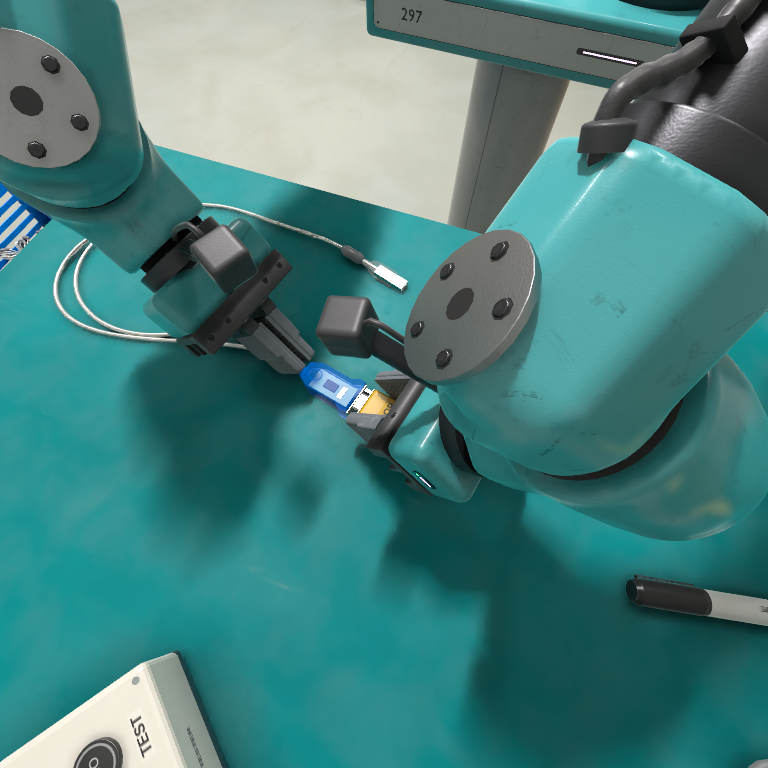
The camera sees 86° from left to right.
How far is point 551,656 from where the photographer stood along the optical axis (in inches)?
11.14

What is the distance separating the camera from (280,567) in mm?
307

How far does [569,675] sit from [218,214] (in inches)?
20.90

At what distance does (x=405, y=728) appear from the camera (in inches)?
10.47

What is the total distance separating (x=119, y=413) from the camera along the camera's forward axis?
35.9 cm

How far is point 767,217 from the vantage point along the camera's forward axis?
0.301 feet

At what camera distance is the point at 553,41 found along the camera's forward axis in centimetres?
56.4

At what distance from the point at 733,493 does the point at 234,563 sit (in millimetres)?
302

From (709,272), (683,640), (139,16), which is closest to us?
(709,272)

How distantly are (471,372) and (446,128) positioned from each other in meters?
1.955

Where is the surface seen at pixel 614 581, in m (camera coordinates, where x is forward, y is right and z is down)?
(0.303, 0.170, 0.146)

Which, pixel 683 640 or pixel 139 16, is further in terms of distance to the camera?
pixel 139 16

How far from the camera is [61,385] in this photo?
37.1cm

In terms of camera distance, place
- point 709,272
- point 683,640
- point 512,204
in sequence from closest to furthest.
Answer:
point 709,272 → point 512,204 → point 683,640

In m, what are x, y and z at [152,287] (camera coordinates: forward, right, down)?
(0.288, -0.162, -0.068)

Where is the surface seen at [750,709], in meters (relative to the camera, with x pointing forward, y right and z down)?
(0.271, 0.241, 0.214)

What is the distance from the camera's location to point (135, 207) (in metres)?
0.253

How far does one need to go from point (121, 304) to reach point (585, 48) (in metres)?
0.670

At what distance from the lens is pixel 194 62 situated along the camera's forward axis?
1.932 meters

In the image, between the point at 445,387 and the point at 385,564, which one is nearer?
the point at 445,387

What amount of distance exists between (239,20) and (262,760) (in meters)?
2.860

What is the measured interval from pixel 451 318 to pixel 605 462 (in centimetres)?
6.2

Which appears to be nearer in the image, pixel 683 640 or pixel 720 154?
pixel 720 154
